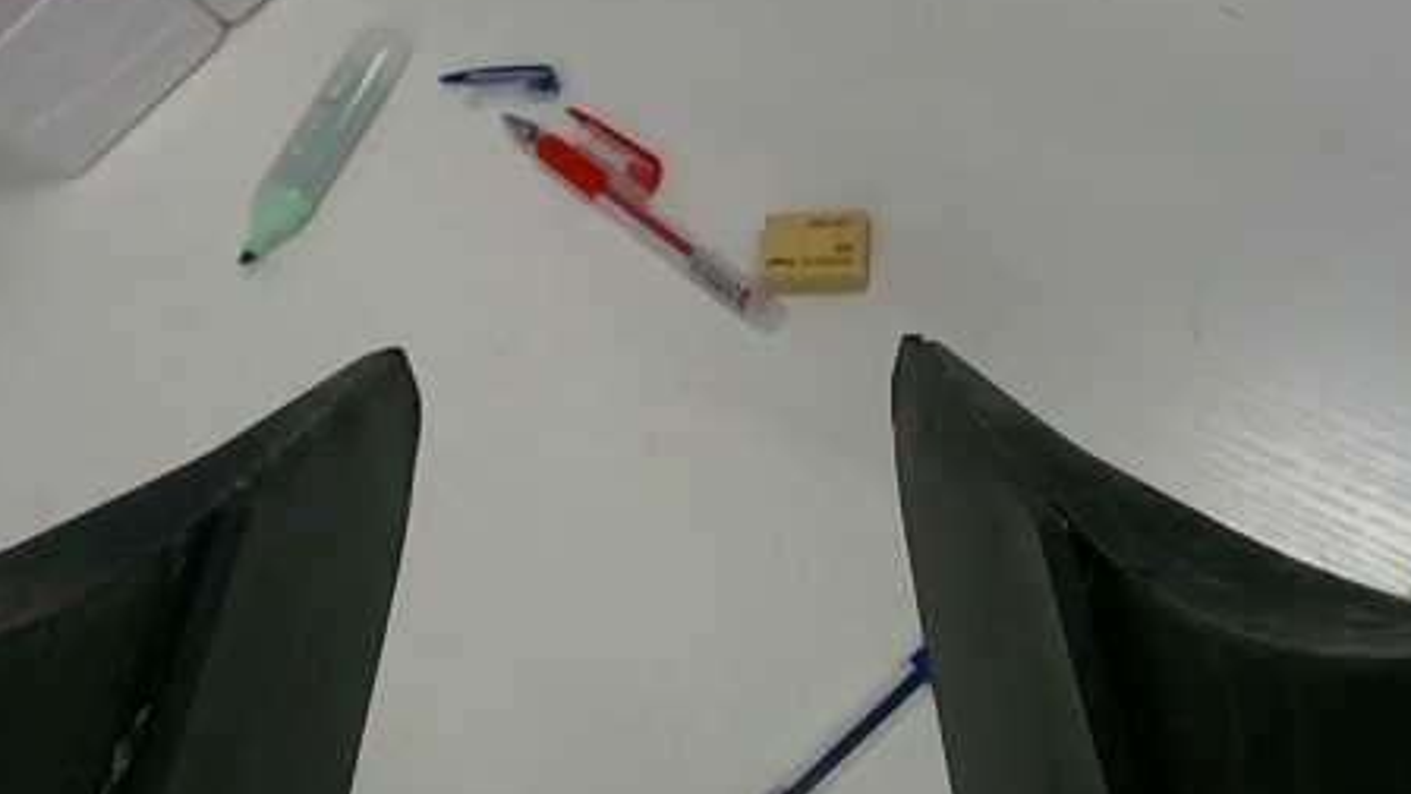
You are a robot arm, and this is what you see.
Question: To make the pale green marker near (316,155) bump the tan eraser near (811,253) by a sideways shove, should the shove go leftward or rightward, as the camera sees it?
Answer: rightward

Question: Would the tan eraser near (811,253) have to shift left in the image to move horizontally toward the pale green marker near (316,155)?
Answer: yes

